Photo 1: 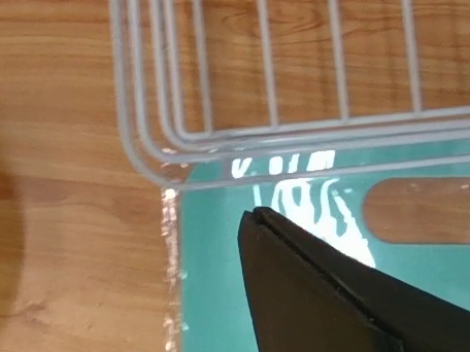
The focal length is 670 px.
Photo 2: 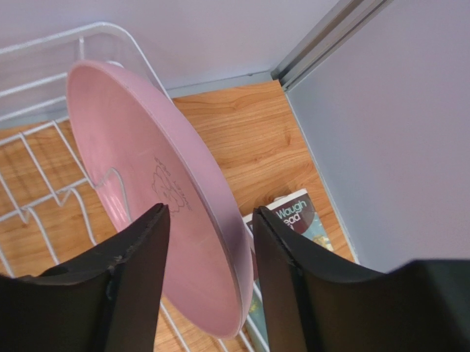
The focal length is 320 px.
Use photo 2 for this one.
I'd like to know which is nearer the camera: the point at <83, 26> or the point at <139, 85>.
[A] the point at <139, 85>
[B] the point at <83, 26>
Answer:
[A]
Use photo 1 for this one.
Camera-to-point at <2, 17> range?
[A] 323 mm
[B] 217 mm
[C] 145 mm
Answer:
[A]
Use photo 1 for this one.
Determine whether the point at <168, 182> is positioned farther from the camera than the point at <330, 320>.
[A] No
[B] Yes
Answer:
[B]
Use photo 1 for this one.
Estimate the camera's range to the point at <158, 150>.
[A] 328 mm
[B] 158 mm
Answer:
[A]
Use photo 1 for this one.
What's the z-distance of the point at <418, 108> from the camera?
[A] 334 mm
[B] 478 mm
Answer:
[A]
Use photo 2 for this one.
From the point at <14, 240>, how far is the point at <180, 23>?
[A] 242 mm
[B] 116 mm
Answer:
[A]
